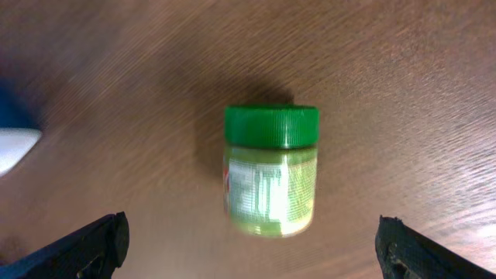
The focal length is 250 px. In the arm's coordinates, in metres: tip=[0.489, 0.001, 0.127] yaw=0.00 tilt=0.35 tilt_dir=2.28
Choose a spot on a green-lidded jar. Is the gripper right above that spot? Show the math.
Green-lidded jar: pixel (271, 131)
Spot straight below the gripper: (269, 179)
Offset right in the image ≈ 0.000 m
Offset up in the image ≈ 0.029 m
Image right, in the arm's axes = (cos(yaw), sin(yaw)) = (cos(0.00), sin(0.00)) = (1.000, 0.000)
Image up, in the arm's axes = (-sin(yaw), cos(yaw)) = (0.000, 1.000)
Move = offset right * image right + offset up * image up = 0.000 * (1.000, 0.000) + 0.029 * (0.000, 1.000) = (0.000, 0.029) m
Target = tip + move = (0.489, 0.001) + (0.000, 0.029) = (0.489, 0.030) m
Length of the move = sqrt(0.000^2 + 0.029^2) = 0.029 m
Lined up (within 0.02 m)? 0.029 >= 0.02, so no
